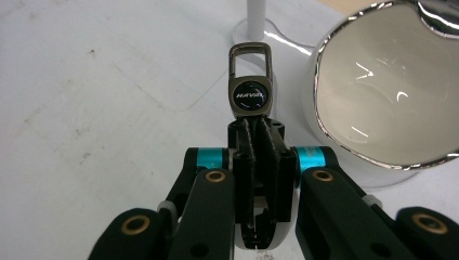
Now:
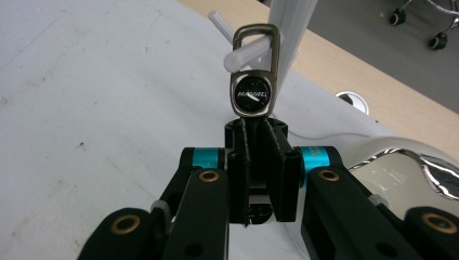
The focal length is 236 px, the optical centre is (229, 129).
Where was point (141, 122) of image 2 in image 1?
[146, 34]
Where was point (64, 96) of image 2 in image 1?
[81, 13]
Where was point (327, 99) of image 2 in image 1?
[333, 16]
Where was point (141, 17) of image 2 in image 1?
out of view
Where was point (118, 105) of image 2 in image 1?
[127, 20]
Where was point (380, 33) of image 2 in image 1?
hidden
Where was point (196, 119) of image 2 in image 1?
[198, 32]
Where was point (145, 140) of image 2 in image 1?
[148, 48]
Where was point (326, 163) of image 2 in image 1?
on the gripper
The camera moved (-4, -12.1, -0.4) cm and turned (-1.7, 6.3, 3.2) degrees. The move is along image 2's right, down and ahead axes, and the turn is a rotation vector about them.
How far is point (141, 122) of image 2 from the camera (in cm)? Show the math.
Same point in image 1: (146, 34)
Lens distortion: small
With the camera's turn undone = (146, 34) rotated by (1.7, -6.3, -3.2) degrees = (108, 27)
Shift in y = 27 - 122 = -95 px
Pixels from centre = 27 - 129 = -102 px
Depth = (focal length * move down - pixels from centre * move ahead) / shift = (236 * (-12.1) - (-102) * (-0.4)) / (-95) = (-2855.6 - 40.8) / (-95) = -2896.4 / (-95) = 30.5 cm
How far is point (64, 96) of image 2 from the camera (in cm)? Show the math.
Same point in image 1: (81, 13)
Lens distortion: small
With the camera's turn undone = (81, 13) rotated by (1.7, -6.3, -3.2) degrees = (32, 4)
Shift in y = 4 - 96 = -92 px
Pixels from centre = 4 - 129 = -125 px
Depth = (focal length * move down - pixels from centre * move ahead) / shift = (236 * (-12.1) - (-125) * (-0.4)) / (-92) = (-2855.6 - 50) / (-92) = -2905.6 / (-92) = 31.6 cm
